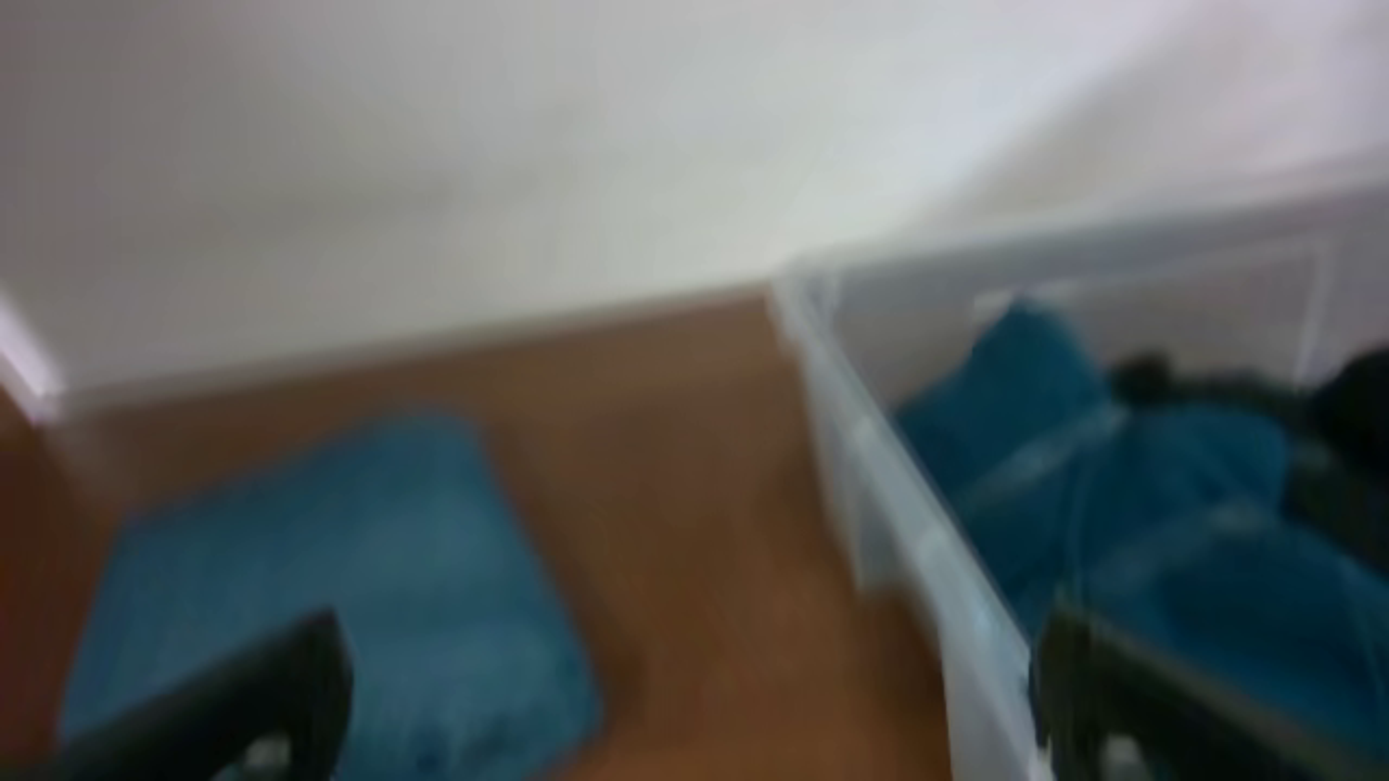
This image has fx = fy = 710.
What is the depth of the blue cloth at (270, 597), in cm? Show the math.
Actual size ~ 21.3 cm
Opposite edges: (96, 597), (556, 597)
Size in the image = 556 - 96 = 460 px
Distance = focal length * actual size / size in the image = 710 * 21.3 / 460 = 32.9 cm
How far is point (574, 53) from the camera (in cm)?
53.3
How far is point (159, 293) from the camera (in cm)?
59.8
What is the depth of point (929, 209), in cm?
62.3
